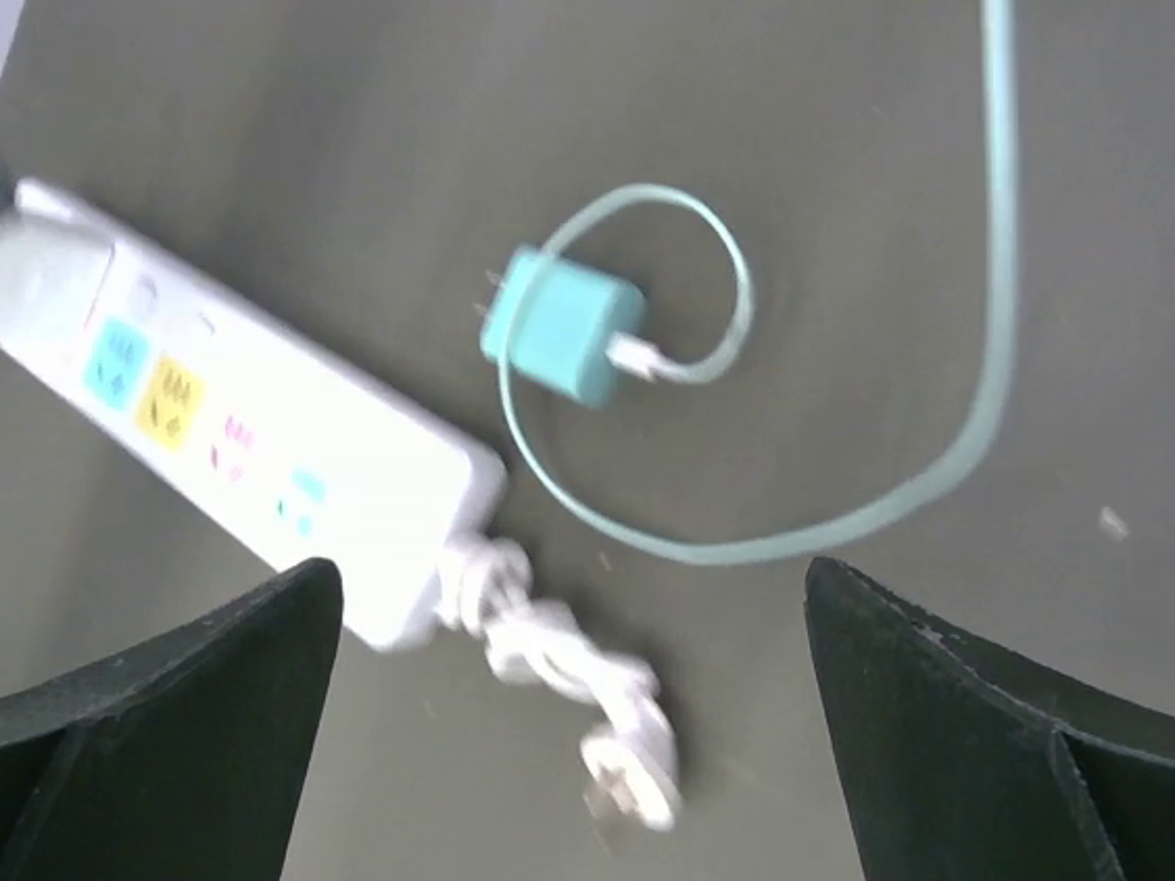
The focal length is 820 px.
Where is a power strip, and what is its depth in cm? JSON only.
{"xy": [289, 445], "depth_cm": 31.4}
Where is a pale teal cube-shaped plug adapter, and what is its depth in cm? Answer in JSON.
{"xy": [581, 305], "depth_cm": 27.3}
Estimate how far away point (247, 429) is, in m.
0.323
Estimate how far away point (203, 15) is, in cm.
39.8
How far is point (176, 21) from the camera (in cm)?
40.6
